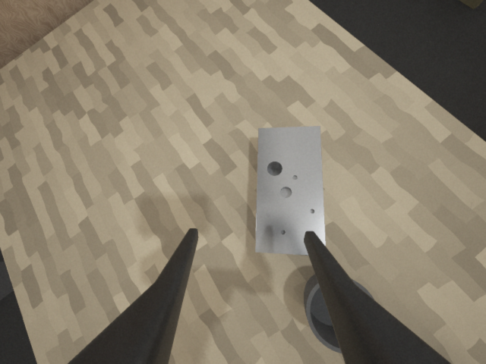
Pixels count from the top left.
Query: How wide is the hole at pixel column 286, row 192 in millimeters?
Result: 12
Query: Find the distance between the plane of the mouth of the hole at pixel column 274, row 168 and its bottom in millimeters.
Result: 25
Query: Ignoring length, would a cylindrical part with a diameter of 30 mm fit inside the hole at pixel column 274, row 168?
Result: No
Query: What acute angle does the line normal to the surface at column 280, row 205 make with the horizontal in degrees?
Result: 90
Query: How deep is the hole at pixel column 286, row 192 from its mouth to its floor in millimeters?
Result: 9
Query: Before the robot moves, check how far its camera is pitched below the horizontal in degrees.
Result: 75
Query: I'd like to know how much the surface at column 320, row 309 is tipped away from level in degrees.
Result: 0
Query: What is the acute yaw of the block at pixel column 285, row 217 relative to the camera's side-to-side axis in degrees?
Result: 88
